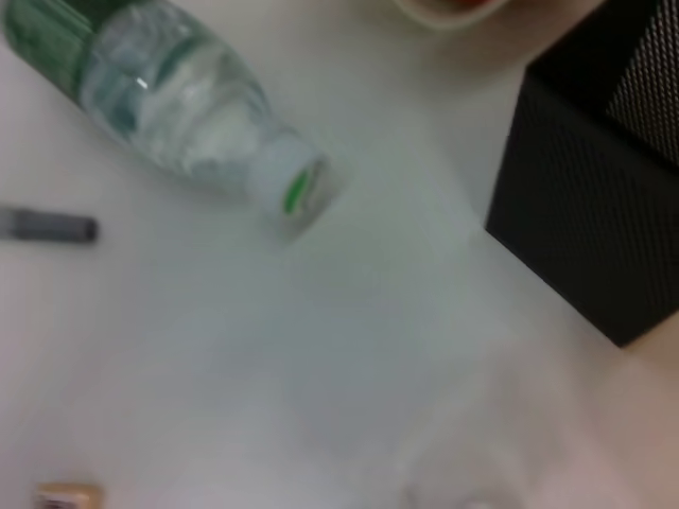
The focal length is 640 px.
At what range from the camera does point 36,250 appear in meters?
0.278

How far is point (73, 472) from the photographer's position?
24.6cm

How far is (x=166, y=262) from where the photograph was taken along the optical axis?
27.1 cm

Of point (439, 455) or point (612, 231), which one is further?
point (439, 455)

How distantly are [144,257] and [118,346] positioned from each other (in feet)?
0.126

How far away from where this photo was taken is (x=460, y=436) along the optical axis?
238 mm

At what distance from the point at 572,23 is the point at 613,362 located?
0.497ft

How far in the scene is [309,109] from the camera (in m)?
0.289

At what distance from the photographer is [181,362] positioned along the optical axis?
256mm

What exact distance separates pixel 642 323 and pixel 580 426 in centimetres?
4.7

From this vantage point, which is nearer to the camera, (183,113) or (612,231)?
(612,231)

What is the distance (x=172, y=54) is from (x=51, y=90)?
10.5 cm

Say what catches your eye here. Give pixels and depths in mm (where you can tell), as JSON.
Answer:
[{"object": "bottle", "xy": [181, 106], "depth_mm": 248}, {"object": "black mesh pen holder", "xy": [605, 191]}]

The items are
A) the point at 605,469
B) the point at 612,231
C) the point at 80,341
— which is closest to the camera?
the point at 612,231

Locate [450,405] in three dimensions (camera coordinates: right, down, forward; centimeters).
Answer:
(3.9, 5.6, 24.2)

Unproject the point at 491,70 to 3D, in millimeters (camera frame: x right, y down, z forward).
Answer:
(64, -82, 287)

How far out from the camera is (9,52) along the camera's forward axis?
316mm

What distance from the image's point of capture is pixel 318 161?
0.245 m
